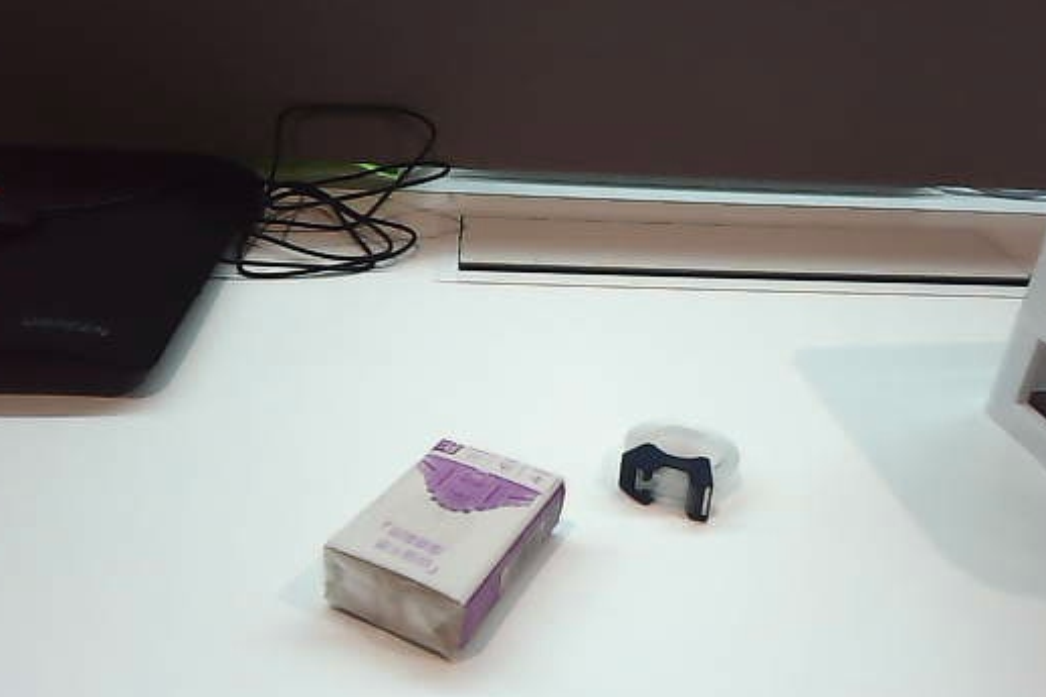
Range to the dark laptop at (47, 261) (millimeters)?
467 millimeters.
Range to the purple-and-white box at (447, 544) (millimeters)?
298 millimeters.
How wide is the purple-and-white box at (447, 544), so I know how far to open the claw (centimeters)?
5.8 centimeters.
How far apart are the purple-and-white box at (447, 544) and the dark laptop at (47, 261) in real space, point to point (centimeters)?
30.4 centimeters.
